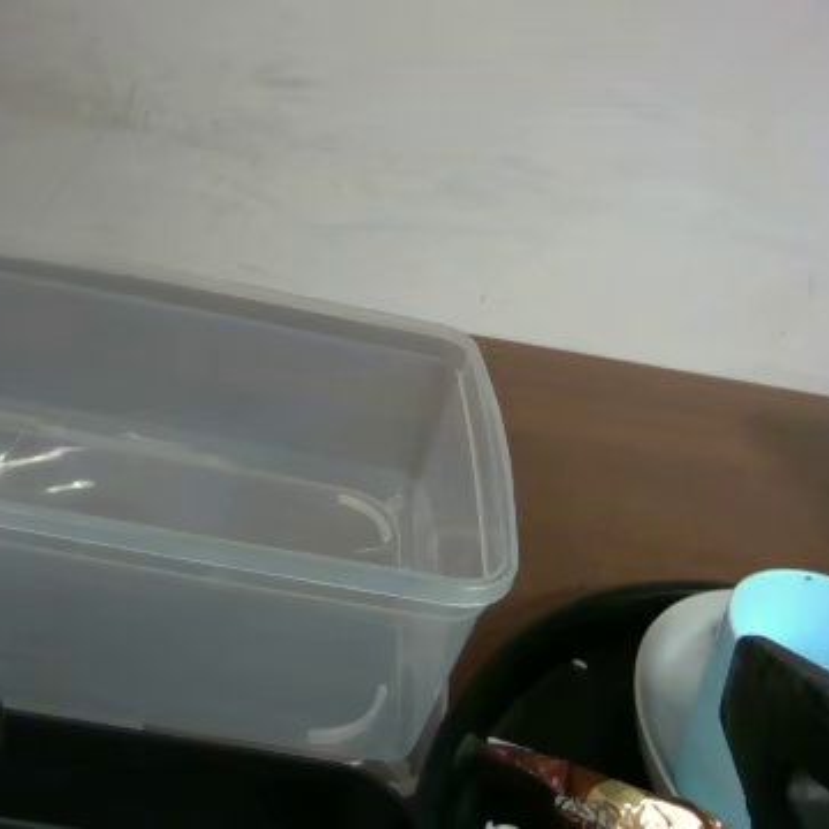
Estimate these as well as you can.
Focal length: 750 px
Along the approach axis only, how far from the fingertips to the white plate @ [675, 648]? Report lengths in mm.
182 millimeters from the fingertips.
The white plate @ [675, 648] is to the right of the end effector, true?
Yes
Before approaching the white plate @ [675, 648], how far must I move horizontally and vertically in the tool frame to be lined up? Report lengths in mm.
You'd move 137 millimeters to the right and 166 millimeters down.
